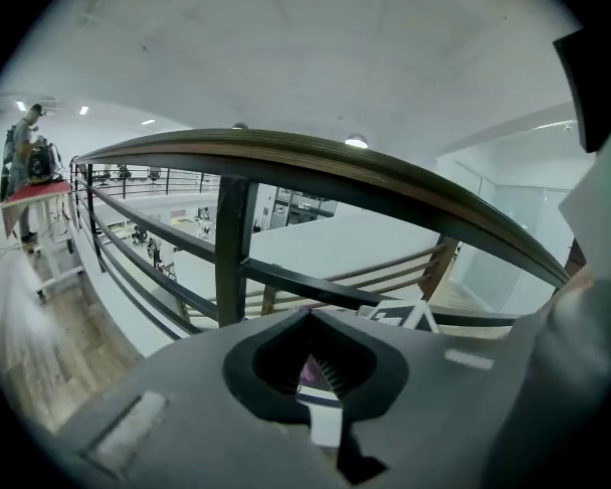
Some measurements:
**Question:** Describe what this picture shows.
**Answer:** A wide-angle view from a gripper camera shows a dark railing around an opening above a lower floor, with white walls and a person by a red-topped table on the left.

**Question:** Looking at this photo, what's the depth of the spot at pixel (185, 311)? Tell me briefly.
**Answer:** Approximately 2.69 metres.

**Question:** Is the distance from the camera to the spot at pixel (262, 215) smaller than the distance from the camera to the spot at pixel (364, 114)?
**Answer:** nope

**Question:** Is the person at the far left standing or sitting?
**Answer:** Standing

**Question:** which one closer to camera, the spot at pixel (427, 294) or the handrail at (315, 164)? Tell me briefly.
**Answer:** The handrail at (315, 164), it seems.

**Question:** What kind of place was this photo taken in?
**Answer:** Indoors, on an upper level overlooking a lower floor

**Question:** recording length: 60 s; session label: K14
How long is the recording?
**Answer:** 60 s

